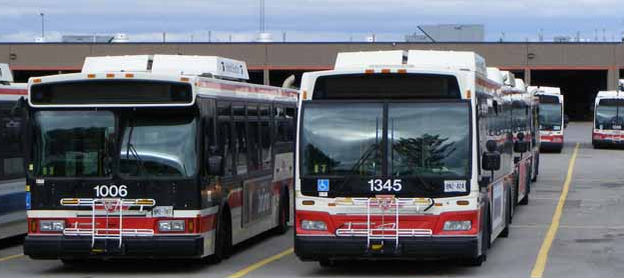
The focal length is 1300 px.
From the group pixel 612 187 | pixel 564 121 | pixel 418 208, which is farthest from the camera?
pixel 564 121

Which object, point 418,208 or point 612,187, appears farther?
point 612,187

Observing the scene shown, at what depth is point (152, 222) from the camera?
1574 centimetres

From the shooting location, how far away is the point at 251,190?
19.2m

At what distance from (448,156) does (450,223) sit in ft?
2.57

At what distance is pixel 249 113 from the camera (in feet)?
63.5

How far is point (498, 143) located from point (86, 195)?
6.88m

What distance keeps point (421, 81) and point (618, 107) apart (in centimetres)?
4589

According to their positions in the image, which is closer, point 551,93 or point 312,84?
point 312,84

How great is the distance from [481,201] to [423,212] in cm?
111

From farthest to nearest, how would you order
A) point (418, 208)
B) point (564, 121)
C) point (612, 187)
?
point (564, 121), point (612, 187), point (418, 208)

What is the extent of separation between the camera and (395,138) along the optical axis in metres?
15.4

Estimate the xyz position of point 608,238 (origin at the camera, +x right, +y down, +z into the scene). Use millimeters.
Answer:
(4703, 1576, 20657)

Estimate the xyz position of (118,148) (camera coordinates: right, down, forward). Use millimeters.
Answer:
(-2349, 115, 15834)

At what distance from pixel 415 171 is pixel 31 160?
469 cm

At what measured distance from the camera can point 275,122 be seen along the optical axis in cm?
2140

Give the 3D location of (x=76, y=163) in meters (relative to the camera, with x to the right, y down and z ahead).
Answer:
(-2.86, 0.30, 15.87)

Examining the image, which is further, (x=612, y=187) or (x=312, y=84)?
(x=612, y=187)

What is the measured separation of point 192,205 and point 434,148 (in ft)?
9.82

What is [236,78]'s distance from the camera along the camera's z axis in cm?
2063

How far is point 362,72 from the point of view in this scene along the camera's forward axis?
15671 millimetres

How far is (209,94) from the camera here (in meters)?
16.6

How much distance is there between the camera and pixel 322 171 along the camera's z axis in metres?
15.4
